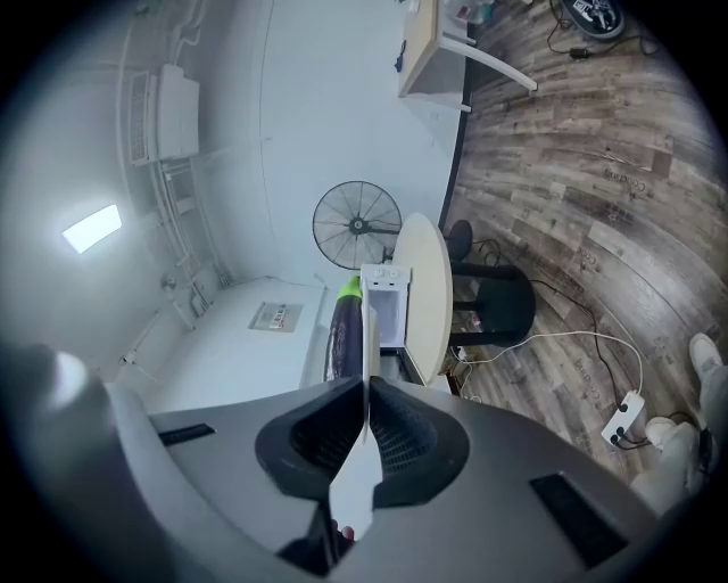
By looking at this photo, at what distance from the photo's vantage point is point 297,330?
1701mm

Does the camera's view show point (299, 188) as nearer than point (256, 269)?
Yes

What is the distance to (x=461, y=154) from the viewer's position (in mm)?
1427

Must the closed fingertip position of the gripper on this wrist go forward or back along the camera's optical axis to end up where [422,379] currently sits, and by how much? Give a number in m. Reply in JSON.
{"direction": "forward", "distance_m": 0.517}

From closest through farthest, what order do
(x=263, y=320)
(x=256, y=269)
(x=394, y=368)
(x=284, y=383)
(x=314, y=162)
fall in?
(x=394, y=368) → (x=284, y=383) → (x=314, y=162) → (x=263, y=320) → (x=256, y=269)

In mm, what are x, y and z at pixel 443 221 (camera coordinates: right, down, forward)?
(900, -866, 1879)

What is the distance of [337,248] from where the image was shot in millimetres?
1509

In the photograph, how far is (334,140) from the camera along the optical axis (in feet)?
4.479

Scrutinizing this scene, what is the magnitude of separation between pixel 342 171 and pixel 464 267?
153.0 centimetres

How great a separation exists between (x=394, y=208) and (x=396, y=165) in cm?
59.2

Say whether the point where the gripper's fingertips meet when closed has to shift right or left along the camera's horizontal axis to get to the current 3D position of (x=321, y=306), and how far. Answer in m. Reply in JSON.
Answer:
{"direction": "left", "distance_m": 0.569}

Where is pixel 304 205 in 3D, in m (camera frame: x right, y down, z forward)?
(-0.722, -0.996, 1.753)

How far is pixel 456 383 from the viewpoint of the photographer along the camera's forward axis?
145.5cm

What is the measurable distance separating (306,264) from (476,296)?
2.009 metres

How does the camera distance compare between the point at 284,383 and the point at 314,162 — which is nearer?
the point at 284,383

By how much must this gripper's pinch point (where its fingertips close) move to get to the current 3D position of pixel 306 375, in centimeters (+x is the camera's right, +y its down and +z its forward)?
(-57.0, 71.3, 136.6)

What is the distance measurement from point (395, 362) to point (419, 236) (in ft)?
1.988

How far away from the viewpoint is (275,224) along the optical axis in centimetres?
186.3

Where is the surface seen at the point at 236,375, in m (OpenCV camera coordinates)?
(-1.179, 0.729, 1.226)

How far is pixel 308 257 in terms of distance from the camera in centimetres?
215.9

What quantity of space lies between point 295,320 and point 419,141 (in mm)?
2334

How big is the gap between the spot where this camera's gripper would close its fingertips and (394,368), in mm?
720

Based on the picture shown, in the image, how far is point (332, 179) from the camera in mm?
1601

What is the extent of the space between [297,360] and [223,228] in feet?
6.443

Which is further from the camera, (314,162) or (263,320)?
(263,320)

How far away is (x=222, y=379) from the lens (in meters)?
1.160

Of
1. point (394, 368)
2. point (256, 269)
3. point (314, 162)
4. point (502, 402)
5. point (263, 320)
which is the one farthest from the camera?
point (256, 269)
